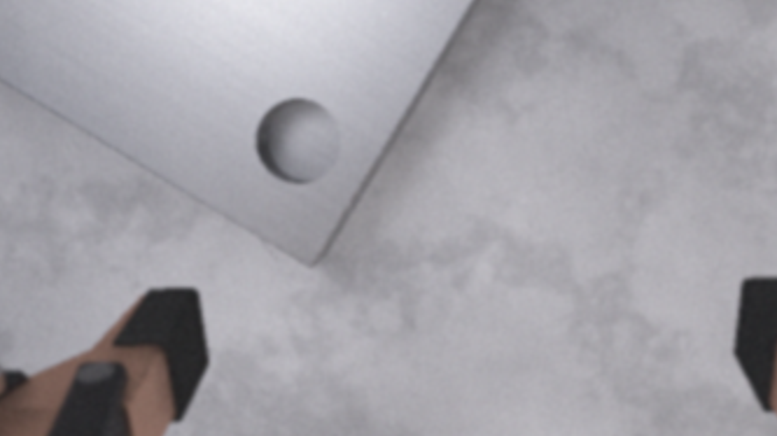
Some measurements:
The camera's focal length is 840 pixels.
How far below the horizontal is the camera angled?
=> approx. 81°
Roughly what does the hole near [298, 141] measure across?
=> approx. 2 centimetres
